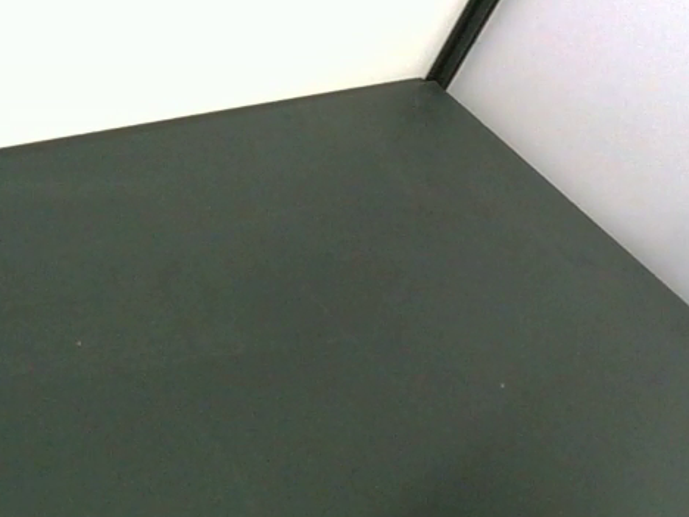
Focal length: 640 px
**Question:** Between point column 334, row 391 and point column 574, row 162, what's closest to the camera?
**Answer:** Point column 334, row 391.

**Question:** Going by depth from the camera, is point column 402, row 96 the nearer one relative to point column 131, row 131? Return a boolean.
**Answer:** False

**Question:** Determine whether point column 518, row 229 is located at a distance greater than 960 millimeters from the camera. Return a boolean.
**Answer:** False

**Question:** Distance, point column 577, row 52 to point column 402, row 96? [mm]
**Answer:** Approximately 229 millimeters.

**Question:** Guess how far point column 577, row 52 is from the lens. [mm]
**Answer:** Approximately 824 millimeters.

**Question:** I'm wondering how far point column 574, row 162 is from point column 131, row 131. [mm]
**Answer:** Approximately 569 millimeters.

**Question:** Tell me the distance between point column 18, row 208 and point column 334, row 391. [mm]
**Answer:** Approximately 264 millimeters.

